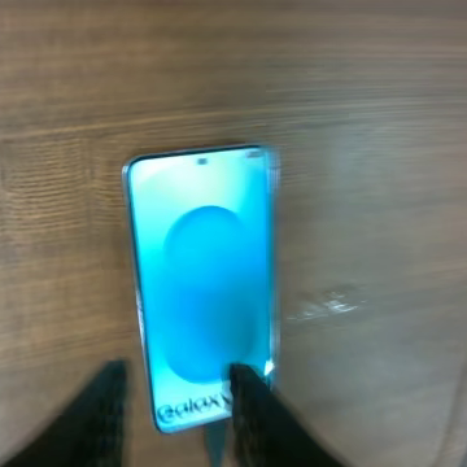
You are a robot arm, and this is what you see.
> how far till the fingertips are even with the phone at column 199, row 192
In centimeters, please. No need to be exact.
11
